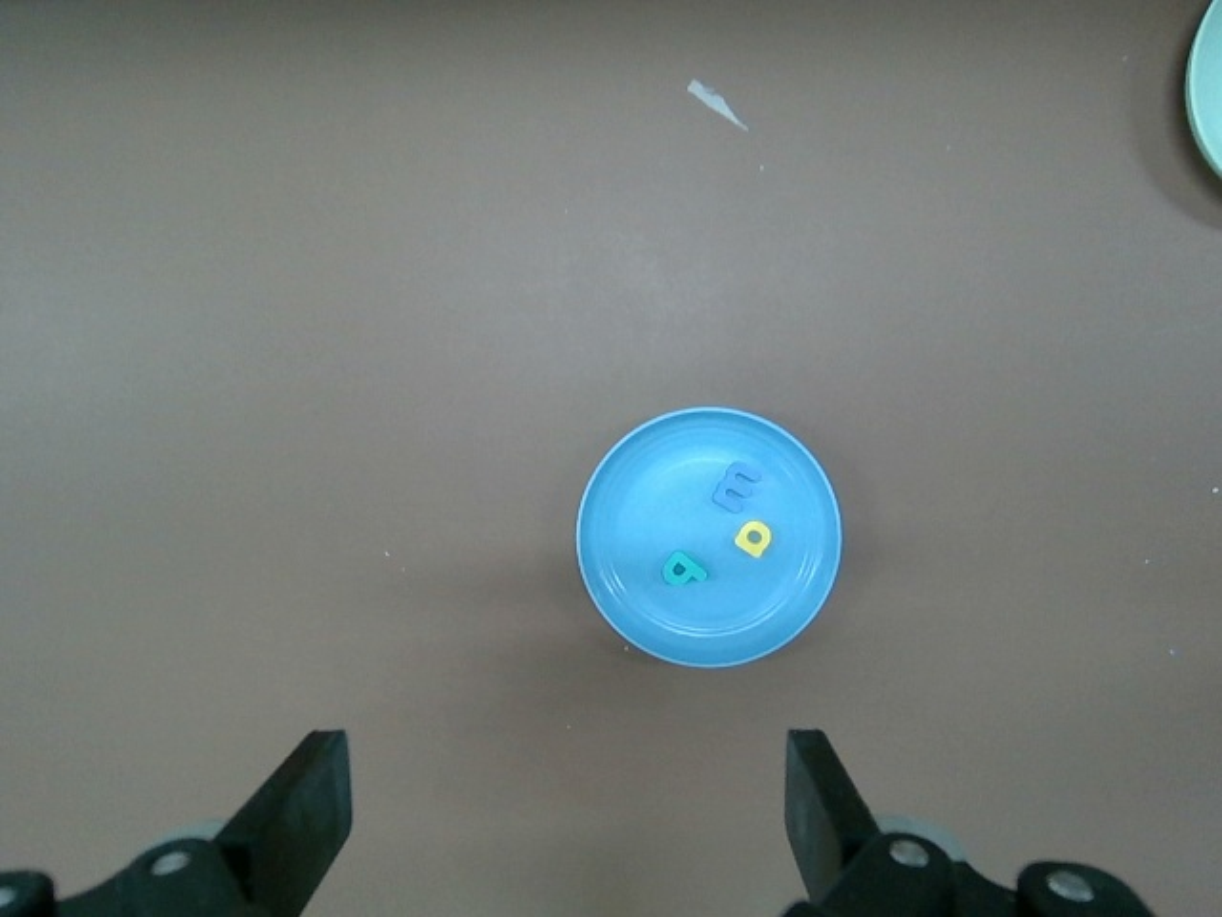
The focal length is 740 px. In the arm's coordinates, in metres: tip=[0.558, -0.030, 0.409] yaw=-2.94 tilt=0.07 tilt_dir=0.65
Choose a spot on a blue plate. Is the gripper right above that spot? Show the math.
Blue plate: pixel (642, 507)
Going straight down, the gripper lands at: (639, 483)
Error right in the image: about 0.002 m
Error up in the image: about -0.019 m
Image right, in the arm's axes = (cos(yaw), sin(yaw)) = (cos(-2.94), sin(-2.94)) = (-0.980, -0.200)
Image up, in the arm's axes = (-sin(yaw), cos(yaw)) = (0.200, -0.980)
Move = error right * image right + error up * image up = 0.002 * (-0.980, -0.200) + (-0.019) * (0.200, -0.980) = (-0.006, 0.018) m
Goal = tip + move = (0.558, -0.030) + (-0.006, 0.018) = (0.552, -0.012) m
Length of the move = sqrt((-0.006)^2 + 0.018^2) = 0.019 m
Lined up (within 0.02 m)? 0.019 < 0.02, so yes
